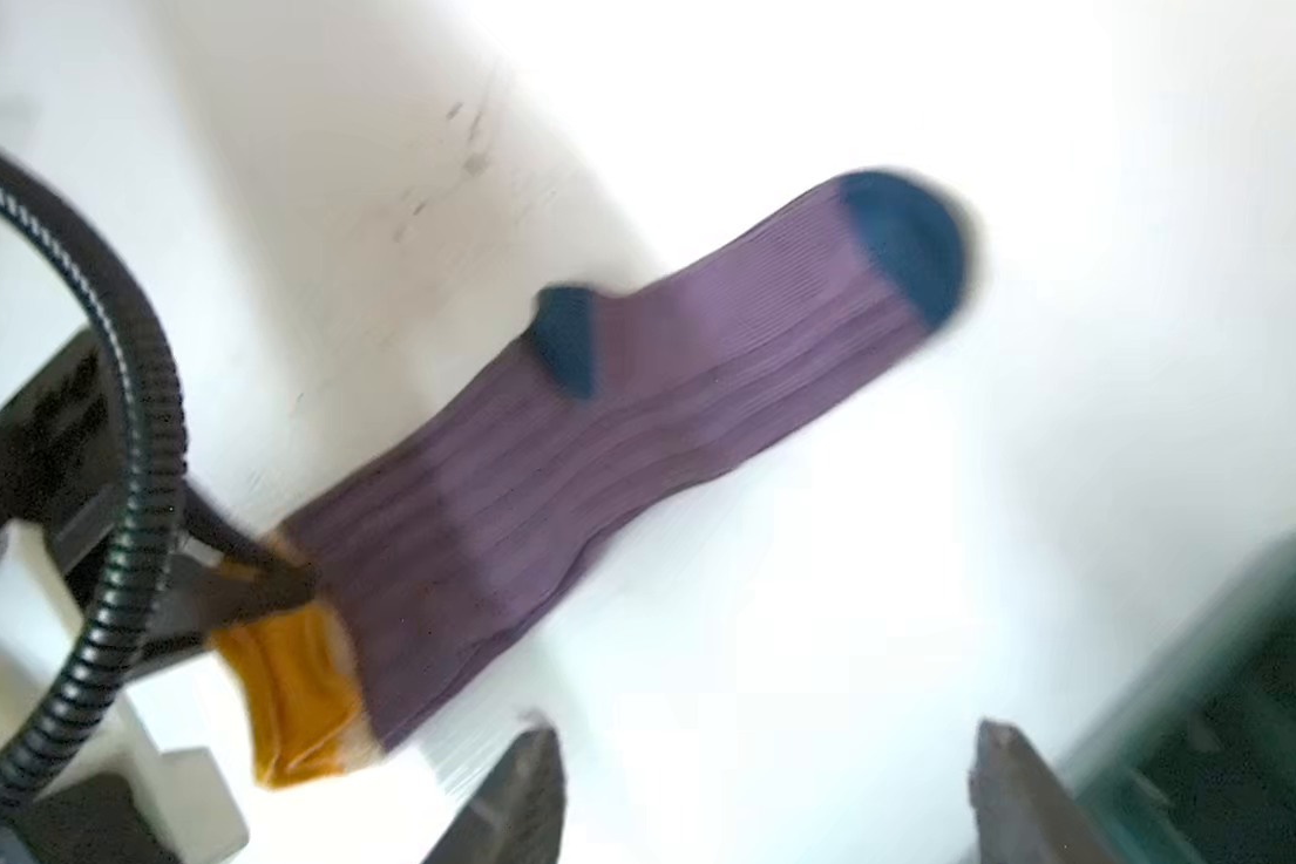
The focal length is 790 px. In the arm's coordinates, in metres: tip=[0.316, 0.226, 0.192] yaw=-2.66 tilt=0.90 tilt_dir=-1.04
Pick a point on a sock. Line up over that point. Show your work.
Sock: pixel (646, 423)
Spot straight below the gripper: (793, 735)
Offset right in the picture ≈ -0.055 m
Offset up in the picture ≈ 0.103 m
Picture right, in the arm's axes = (cos(yaw), sin(yaw)) = (cos(-2.66), sin(-2.66)) = (-0.886, -0.463)
Picture up, in the arm's axes = (-sin(yaw), cos(yaw)) = (0.463, -0.886)
Move = offset right × picture right + offset up × picture up = -0.055 × (-0.886, -0.463) + 0.103 × (0.463, -0.886) = (0.096, -0.066) m
Goal = tip + move = (0.316, 0.226) + (0.096, -0.066) = (0.412, 0.160) m
Distance to move = √(0.096² + (-0.066)²) = 0.116 m
Already lined up (within 0.02 m)? 0.116 ≥ 0.02, so no
